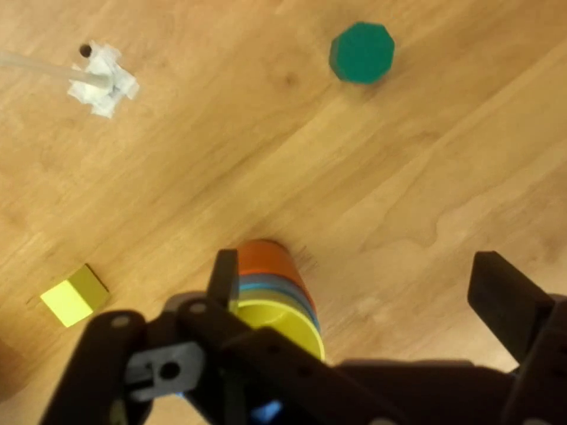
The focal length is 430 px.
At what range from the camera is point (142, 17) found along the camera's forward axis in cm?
30.9

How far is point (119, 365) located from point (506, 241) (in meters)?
0.360

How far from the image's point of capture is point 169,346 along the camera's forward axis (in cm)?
11.0

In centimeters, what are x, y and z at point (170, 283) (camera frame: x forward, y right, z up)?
(37.2, -9.7, -6.1)

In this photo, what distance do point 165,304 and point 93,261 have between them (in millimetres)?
71

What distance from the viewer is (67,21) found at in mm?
308

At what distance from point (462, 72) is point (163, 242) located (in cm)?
27.0

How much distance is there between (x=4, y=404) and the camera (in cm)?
40.2

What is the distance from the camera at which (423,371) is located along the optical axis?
3.73 inches

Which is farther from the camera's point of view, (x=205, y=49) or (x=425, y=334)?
(x=425, y=334)

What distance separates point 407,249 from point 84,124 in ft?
0.918

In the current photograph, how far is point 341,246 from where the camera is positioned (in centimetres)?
36.8

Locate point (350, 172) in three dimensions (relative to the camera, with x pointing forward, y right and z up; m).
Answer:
(0.349, 0.054, 0.032)

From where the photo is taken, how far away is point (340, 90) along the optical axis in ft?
1.084

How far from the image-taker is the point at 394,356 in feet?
1.319

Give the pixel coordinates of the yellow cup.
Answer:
(284, 321)

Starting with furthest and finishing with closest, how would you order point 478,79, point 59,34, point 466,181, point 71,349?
point 71,349 → point 466,181 → point 478,79 → point 59,34

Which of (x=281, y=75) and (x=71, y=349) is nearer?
(x=281, y=75)
